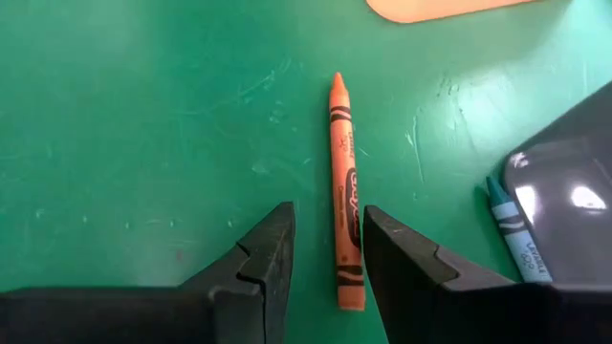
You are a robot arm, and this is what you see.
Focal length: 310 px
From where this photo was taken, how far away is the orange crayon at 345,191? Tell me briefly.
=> It's roughly 4.1 in from the lens.
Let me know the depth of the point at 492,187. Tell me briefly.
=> Close to 4.8 in.
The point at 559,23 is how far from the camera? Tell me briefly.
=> It's about 6.8 in away.
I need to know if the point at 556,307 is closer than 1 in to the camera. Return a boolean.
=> false
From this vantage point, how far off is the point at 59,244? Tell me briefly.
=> About 3.4 in.
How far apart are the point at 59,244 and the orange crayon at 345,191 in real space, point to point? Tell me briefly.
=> Approximately 3.4 in.
